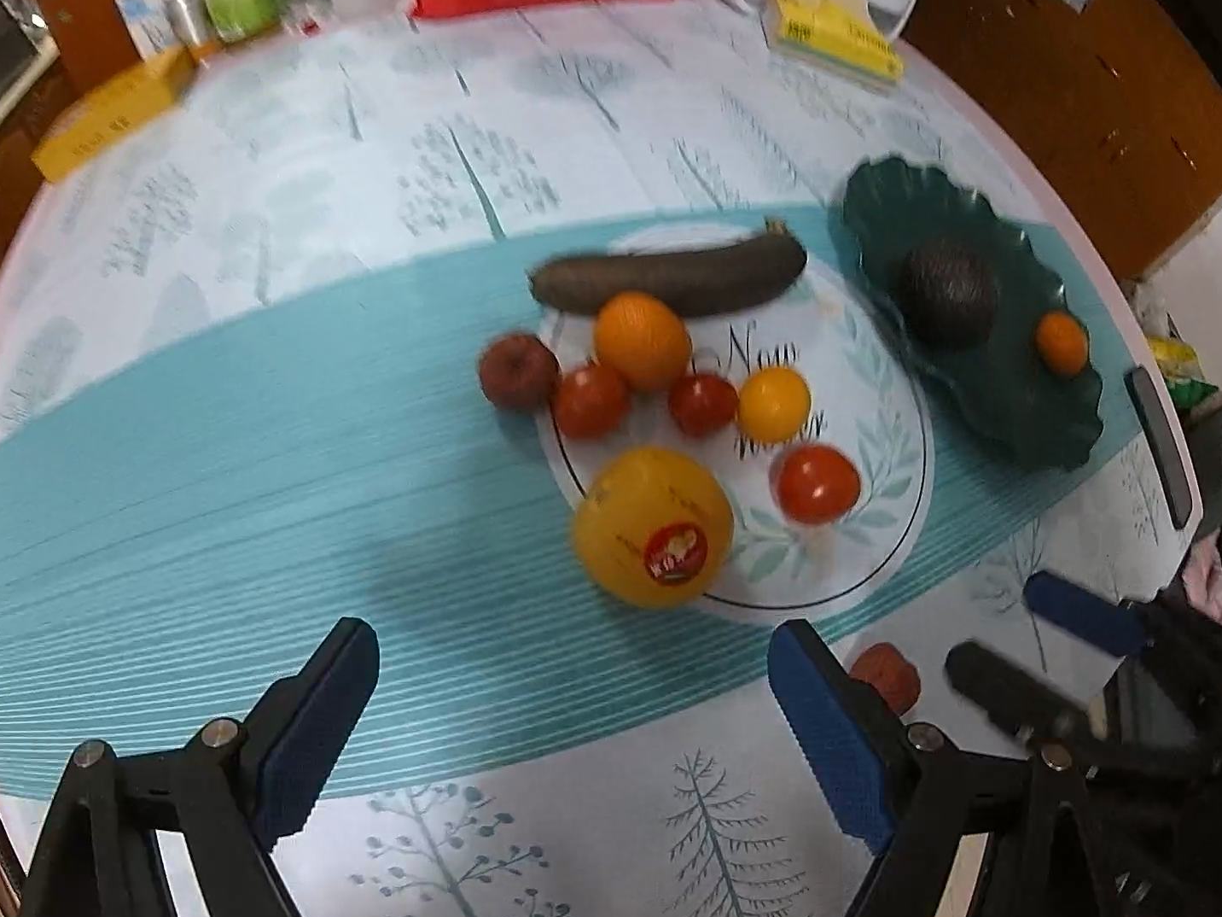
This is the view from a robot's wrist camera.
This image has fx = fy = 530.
The yellow fruit located at (654, 528) doesn't move. Which way, right or left, does the green dish located at (989, 409) need to travel in the image to reach it? Left
Taking the yellow fruit located at (654, 528) as the fixed target, in which direction, right or left, must the avocado travel within the frame? Left
When the green dish located at (989, 409) is moved over to the yellow fruit located at (654, 528), does it end up farther from the camera or closer to it? Closer
Is the yellow fruit located at (654, 528) too wide to fit in the gripper, which opens to 81 mm? Nope
If the avocado is your reference, is the yellow fruit located at (654, 528) up or down in this image? Down
